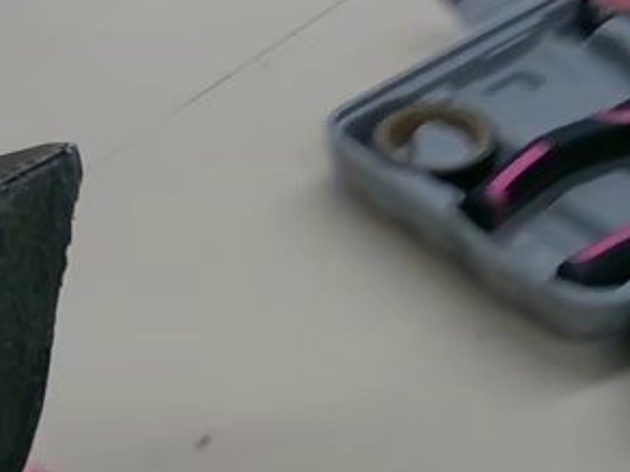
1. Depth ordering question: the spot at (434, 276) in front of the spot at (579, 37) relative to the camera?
Yes.
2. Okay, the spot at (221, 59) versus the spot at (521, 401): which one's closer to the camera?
spot at (521, 401)
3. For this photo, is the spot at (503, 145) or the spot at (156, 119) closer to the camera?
spot at (503, 145)
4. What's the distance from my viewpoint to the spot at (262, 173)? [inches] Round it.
12
